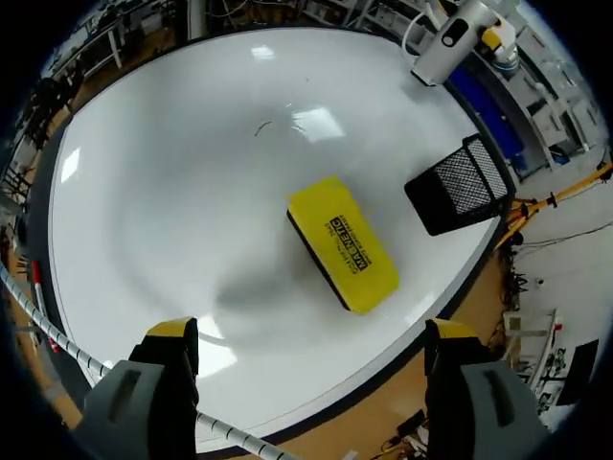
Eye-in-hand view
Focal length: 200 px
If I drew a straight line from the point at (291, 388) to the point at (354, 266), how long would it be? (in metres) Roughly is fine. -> 0.12
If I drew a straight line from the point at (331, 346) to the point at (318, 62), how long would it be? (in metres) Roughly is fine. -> 0.39
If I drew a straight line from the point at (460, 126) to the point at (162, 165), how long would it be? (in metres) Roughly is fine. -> 0.54
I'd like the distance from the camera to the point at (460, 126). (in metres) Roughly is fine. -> 0.31
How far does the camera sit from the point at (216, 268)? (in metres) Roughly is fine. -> 0.15
